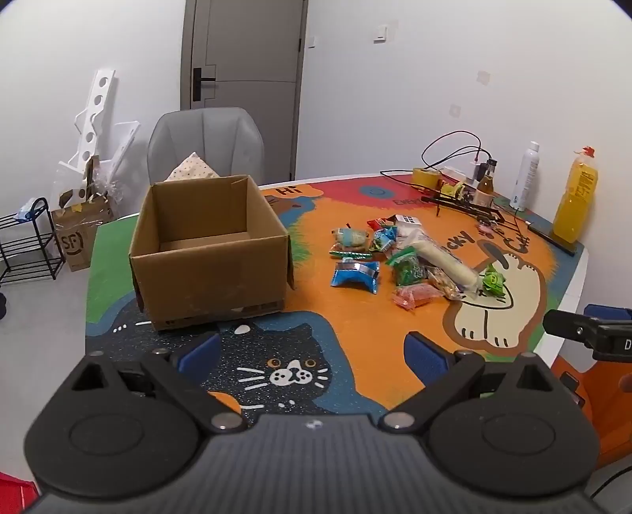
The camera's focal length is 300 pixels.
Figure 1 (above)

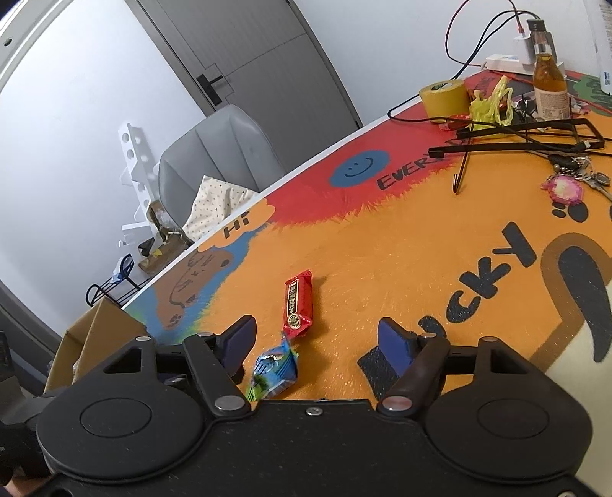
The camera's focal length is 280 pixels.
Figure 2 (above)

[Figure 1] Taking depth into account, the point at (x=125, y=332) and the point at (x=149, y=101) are 1.839 meters apart.
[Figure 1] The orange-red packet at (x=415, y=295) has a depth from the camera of 0.353 meters.
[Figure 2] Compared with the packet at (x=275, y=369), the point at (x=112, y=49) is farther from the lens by 0.928 meters.
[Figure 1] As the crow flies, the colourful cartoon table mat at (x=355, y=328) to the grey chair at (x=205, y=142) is 1.069 meters.
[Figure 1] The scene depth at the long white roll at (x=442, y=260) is 0.401 meters.
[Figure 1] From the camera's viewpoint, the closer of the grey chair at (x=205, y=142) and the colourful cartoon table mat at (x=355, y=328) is the colourful cartoon table mat.
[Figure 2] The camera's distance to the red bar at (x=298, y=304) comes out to 0.244 meters.
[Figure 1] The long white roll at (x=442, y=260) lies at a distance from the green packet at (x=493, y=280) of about 0.092 meters.
